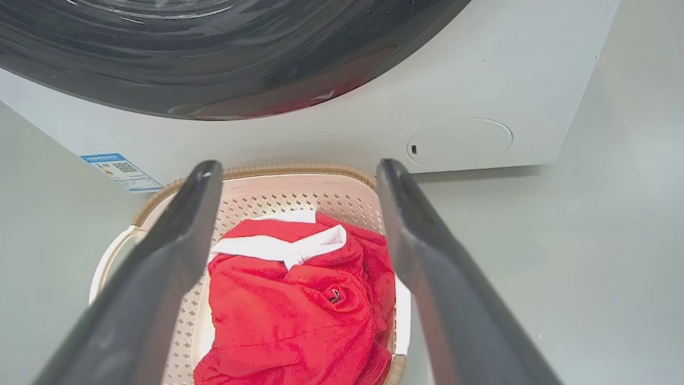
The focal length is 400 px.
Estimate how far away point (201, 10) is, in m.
0.32
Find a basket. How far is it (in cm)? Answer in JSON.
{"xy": [266, 190], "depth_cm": 44.3}
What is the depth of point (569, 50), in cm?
34.1
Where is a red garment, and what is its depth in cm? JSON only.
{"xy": [298, 362], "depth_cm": 35.0}
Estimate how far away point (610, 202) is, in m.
0.44
